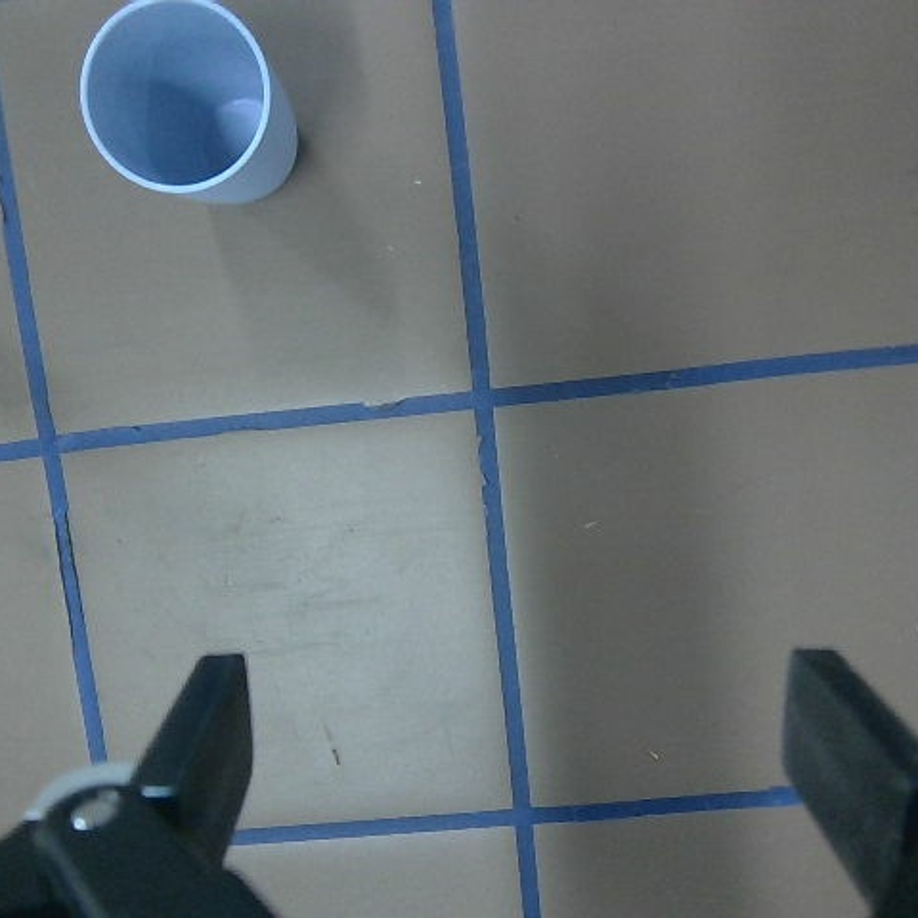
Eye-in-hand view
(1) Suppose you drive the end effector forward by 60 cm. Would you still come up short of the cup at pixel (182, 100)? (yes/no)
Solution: no
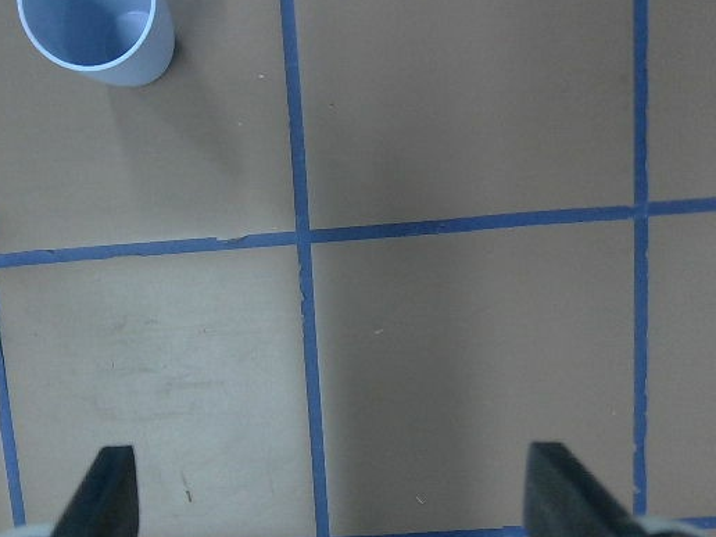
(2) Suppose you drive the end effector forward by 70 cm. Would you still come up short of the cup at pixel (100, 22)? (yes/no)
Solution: no
